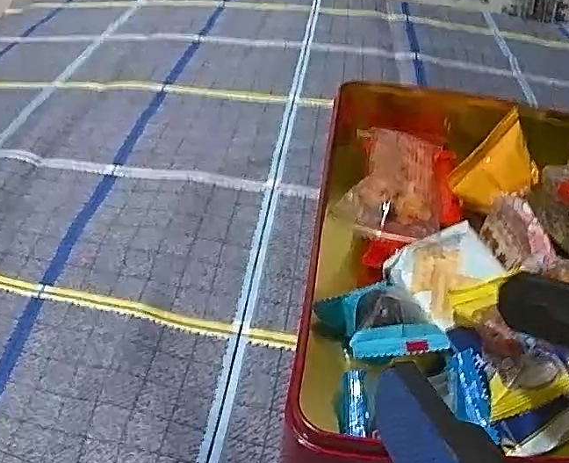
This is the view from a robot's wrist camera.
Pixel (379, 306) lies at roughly 22.6 centimetres from the camera.
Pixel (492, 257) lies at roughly 25.2 centimetres from the camera.
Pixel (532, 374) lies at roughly 19.8 centimetres from the camera.
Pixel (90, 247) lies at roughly 27.9 centimetres from the camera.
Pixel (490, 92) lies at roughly 43.4 centimetres from the camera.
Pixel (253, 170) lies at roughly 33.7 centimetres from the camera.
